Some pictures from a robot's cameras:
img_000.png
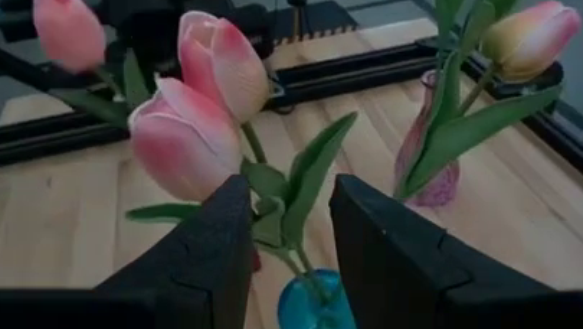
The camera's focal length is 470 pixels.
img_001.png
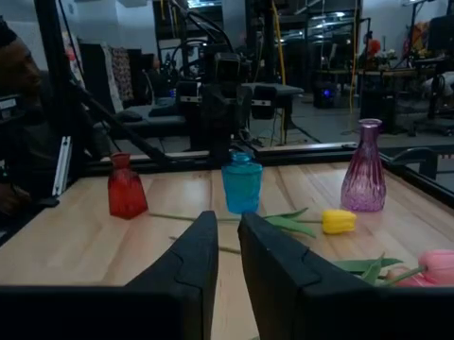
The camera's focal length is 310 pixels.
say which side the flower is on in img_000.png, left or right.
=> right
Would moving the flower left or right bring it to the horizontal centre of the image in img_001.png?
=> left
